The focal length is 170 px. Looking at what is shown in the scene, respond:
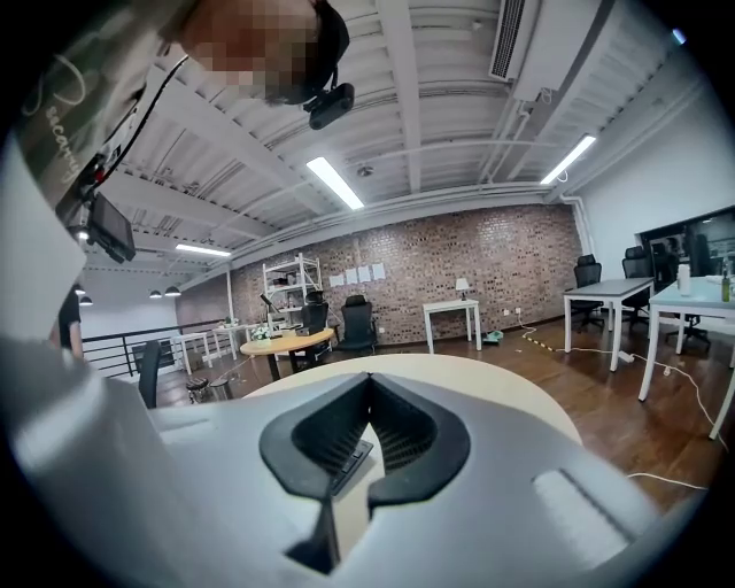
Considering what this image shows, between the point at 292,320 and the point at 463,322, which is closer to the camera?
the point at 463,322

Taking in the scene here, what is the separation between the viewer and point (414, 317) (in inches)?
121.09

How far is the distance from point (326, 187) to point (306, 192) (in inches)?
15.82

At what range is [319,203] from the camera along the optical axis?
276.9 centimetres

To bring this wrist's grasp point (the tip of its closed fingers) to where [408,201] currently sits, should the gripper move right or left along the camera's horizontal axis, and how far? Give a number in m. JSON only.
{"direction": "right", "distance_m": 0.604}

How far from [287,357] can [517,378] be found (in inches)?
148.34

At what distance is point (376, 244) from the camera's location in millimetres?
3229

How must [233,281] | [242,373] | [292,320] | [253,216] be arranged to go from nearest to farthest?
[242,373], [253,216], [292,320], [233,281]

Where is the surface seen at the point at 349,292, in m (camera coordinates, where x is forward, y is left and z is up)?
(3.353, 0.447, -0.051)

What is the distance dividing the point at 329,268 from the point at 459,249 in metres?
2.532

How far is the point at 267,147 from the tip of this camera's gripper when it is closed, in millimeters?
2536

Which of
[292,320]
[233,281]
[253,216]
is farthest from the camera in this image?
[233,281]

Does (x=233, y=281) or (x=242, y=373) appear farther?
(x=233, y=281)

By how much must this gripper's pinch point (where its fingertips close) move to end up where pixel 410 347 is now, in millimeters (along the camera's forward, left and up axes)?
(2930, -698, -1002)

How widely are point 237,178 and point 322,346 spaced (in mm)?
2744

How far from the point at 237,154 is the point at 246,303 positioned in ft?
12.556

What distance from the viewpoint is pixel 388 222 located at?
3.123 meters

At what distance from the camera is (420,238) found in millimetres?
3032

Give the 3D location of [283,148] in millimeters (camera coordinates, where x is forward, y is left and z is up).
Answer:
(1606, 1076, 1694)

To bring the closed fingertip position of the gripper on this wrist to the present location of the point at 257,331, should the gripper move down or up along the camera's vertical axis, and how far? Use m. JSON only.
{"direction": "down", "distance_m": 0.305}

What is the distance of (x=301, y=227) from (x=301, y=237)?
47.0cm

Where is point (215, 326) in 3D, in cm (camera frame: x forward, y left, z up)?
(370.2, 426.4, -100.8)

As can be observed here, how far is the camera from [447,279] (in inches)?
115.59

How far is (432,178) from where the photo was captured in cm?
267.1

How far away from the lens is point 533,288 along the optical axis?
2.535 meters

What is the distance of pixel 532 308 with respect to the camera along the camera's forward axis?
2.542 meters

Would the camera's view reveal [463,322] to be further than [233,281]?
No
